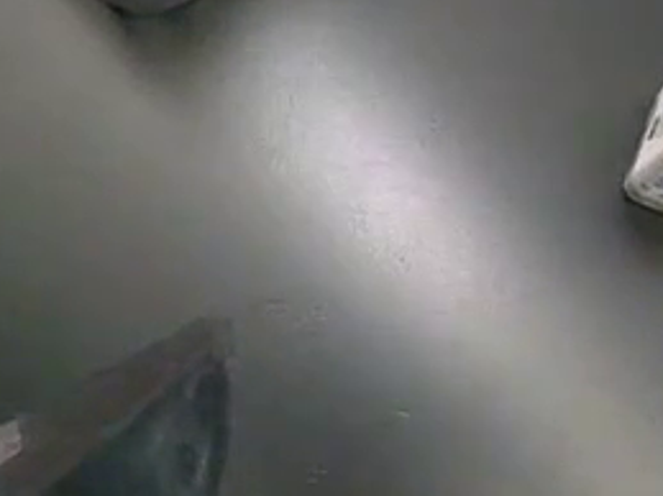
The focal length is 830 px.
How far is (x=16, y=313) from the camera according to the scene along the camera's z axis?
0.28 m

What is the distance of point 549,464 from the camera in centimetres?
25.5

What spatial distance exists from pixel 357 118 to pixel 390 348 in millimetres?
78

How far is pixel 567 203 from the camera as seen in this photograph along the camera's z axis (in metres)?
0.27

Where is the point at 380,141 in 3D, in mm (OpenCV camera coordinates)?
(17, -36, 279)

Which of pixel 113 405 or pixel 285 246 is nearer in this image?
pixel 113 405

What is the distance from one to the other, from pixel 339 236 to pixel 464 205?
43 mm

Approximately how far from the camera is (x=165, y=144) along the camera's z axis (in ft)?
0.93

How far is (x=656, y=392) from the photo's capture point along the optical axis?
0.26 meters

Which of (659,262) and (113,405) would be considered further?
(659,262)

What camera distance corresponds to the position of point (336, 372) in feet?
0.87

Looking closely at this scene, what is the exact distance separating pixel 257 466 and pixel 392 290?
0.225 ft

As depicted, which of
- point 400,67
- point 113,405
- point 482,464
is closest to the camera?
point 113,405

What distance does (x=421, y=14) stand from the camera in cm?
28.7

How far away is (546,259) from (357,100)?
0.08 meters

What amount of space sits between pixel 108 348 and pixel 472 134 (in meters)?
0.14

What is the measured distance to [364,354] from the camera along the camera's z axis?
26.6 cm

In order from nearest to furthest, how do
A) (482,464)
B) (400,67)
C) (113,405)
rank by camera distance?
(113,405), (482,464), (400,67)

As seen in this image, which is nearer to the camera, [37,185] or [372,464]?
[372,464]

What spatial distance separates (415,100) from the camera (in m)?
0.28

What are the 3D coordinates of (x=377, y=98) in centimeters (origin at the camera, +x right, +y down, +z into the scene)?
(1.6, -5.1, 28.2)

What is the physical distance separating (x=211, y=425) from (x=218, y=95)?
199 millimetres

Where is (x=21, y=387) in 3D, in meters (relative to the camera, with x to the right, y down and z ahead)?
(-0.095, 0.043, 0.272)
